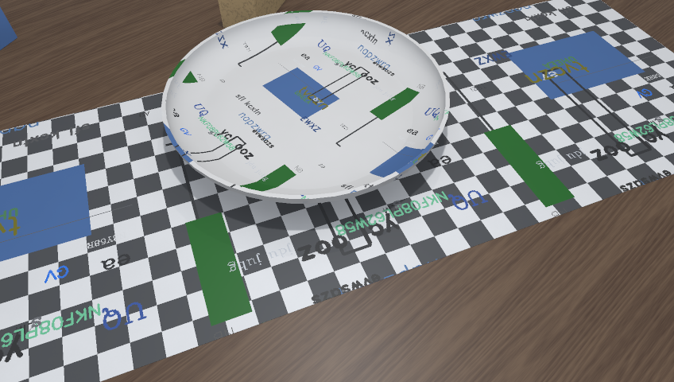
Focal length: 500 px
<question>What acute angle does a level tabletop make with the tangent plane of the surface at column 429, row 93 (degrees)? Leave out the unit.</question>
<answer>37</answer>
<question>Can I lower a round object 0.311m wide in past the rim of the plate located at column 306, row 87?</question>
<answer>No</answer>
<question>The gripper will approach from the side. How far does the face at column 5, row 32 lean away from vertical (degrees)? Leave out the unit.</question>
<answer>0</answer>
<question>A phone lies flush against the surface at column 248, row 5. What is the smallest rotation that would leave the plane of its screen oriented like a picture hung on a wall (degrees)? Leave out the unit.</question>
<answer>0</answer>
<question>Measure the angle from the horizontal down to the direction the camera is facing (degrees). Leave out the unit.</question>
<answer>51</answer>
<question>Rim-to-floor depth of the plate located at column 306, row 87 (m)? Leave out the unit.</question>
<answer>0.020</answer>
